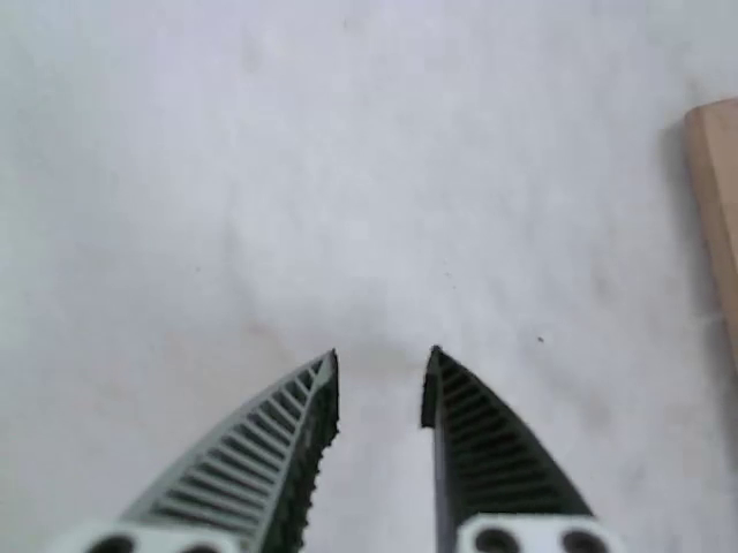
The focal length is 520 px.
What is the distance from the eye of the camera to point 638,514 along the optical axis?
5.33 inches

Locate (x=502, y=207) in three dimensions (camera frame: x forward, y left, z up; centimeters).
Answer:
(13.9, -3.5, 1.8)

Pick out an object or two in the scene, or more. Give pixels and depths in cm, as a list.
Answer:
- wooden tray (716,196): 12.7 cm

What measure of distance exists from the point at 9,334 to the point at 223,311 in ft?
0.214

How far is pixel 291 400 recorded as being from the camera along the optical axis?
0.352 feet

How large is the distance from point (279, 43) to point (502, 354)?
10.4 centimetres

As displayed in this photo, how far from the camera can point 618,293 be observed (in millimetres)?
136

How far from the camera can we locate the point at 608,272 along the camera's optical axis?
136mm

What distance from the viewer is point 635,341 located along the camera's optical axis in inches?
5.33

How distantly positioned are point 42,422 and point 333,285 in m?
0.095

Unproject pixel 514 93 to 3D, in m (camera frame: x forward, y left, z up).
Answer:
(0.138, -0.038, 0.048)

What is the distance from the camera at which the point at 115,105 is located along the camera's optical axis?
149mm

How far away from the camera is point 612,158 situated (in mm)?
136

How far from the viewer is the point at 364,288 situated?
0.466 feet
